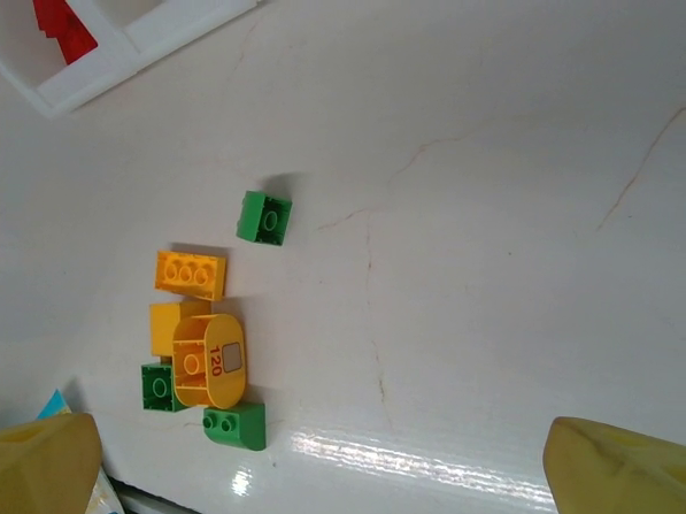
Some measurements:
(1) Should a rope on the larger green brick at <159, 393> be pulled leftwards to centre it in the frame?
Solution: No
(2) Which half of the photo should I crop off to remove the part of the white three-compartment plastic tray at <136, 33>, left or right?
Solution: Left
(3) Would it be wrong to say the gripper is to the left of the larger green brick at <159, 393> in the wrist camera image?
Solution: Yes
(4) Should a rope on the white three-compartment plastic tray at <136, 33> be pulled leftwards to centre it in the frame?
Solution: No
